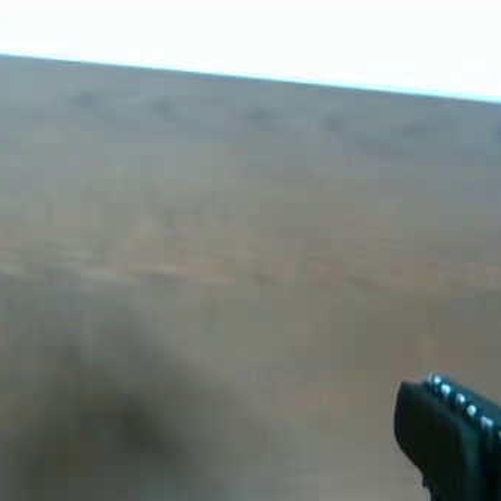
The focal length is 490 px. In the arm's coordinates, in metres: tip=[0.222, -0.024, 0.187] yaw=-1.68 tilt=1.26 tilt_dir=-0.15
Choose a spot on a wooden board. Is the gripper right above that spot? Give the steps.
Wooden board: pixel (178, 254)
Going straight down, the gripper lands: below the image
Error right in the image ≈ 0.027 m
Error up in the image ≈ 0.226 m
Image right, in the arm's axes = (cos(yaw), sin(yaw)) = (cos(-1.68), sin(-1.68)) = (-0.109, -0.994)
Image up, in the arm's axes = (-sin(yaw), cos(yaw)) = (0.994, -0.109)
Move = error right × image right + error up × image up = 0.027 × (-0.109, -0.994) + 0.226 × (0.994, -0.109) = (0.222, -0.051) m
Target = tip + move = (0.222, -0.024) + (0.222, -0.051) = (0.444, -0.075) m
Length of the move = √(0.222² + (-0.051)²) = 0.228 m
Lined up (within 0.02 m)? 0.228 ≥ 0.02, so no
